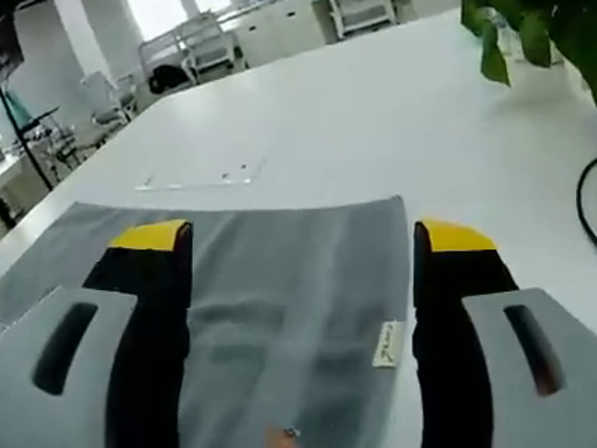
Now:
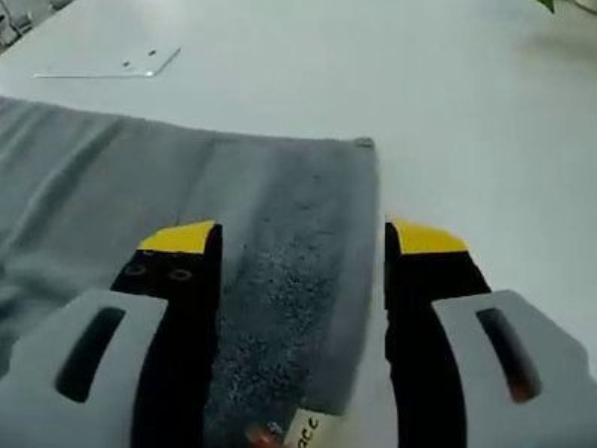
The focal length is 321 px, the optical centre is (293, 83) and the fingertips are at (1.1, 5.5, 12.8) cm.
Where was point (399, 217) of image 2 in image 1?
[428, 217]
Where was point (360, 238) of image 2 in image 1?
[398, 266]
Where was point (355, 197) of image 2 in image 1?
[395, 237]
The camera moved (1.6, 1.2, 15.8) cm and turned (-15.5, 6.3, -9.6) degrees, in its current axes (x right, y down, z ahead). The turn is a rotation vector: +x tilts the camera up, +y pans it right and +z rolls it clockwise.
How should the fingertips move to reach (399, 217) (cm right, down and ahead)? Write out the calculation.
Same point in image 1: (428, 217)
Lens distortion: too large to triangulate
Depth ≈ 13.7 cm
Right of the camera ≈ 5.0 cm
Down from the camera ≈ 6.4 cm
Offset = (right, down, depth) − fingertips = (5.0, 6.4, 13.7) − (1.1, 5.5, 12.8) = (3.9, 0.9, 0.9) cm
If I closed now, would that point be between the fingertips? maybe
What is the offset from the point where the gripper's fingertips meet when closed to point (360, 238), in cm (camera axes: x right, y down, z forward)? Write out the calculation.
Same point in image 1: (398, 266)
Lens distortion: too large to triangulate
Depth ≈ 13.2 cm
Right of the camera ≈ 3.0 cm
Down from the camera ≈ 7.1 cm
Offset = (right, down, depth) − fingertips = (3.0, 7.1, 13.2) − (1.1, 5.5, 12.8) = (1.9, 1.6, 0.4) cm
If I closed now, would that point be between the fingertips? maybe
